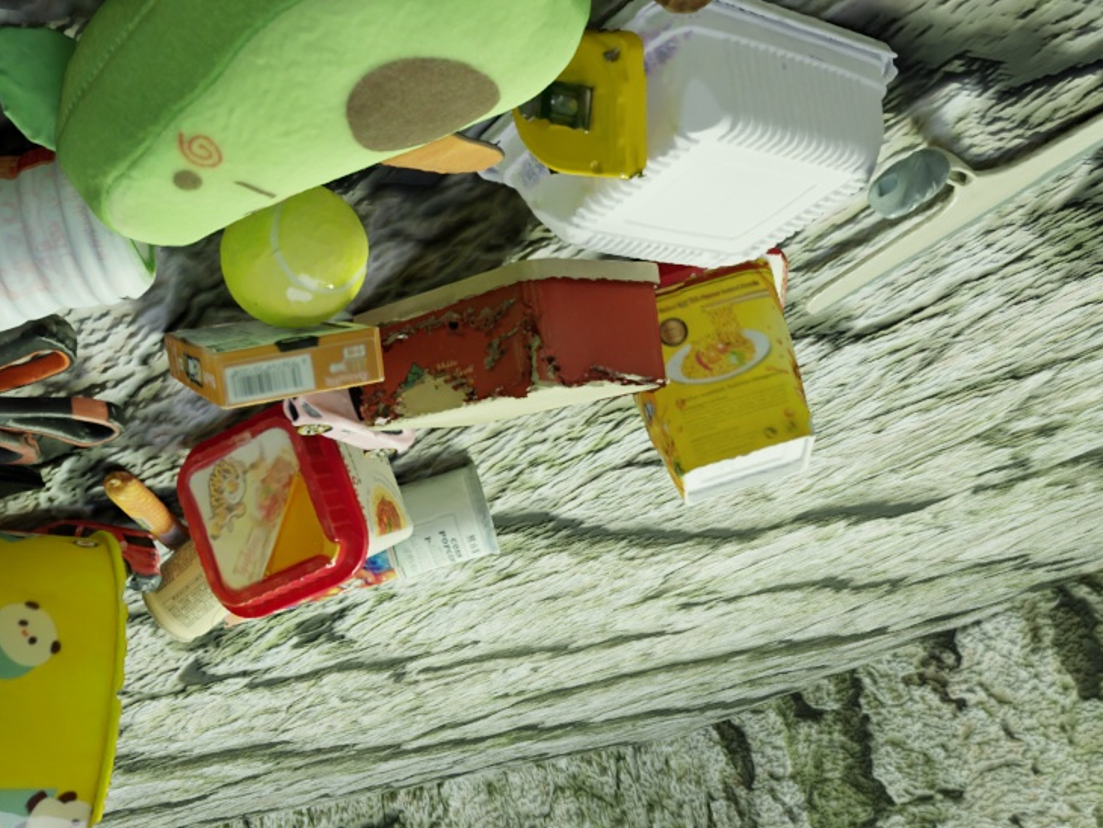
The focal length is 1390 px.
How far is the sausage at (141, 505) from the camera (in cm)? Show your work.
Edge pixels: (107, 473), (184, 543)
True size across the line of sight ≈ 7.1 cm
Apparent size = sqrt((184 - 107)^2 + (543 - 473)^2) = 104 px
Depth = focal length * true size / apparent size = 1390 * 7.1 / 104 = 94.9 cm
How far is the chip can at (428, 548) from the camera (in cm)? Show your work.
Edge pixels: (309, 598), (496, 536)
True size across the line of sight ≈ 14.8 cm
Apparent size = sqrt((496 - 309)^2 + (598 - 536)^2) = 197 px
Depth = focal length * true size / apparent size = 1390 * 14.8 / 197 = 104.4 cm
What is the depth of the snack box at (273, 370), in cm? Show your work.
Edge pixels: (171, 374), (380, 345)
True size across the line of sight ≈ 10.1 cm
Apparent size = sqrt((380 - 171)^2 + (374 - 345)^2) = 211 px
Depth = focal length * true size / apparent size = 1390 * 10.1 / 211 = 66.5 cm
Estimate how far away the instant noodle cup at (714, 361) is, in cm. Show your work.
Edge pixels: (721, 268), (721, 494)
True size across the line of sight ≈ 13.1 cm
Apparent size = 494 - 268 = 226 px
Depth = focal length * true size / apparent size = 1390 * 13.1 / 226 = 80.6 cm
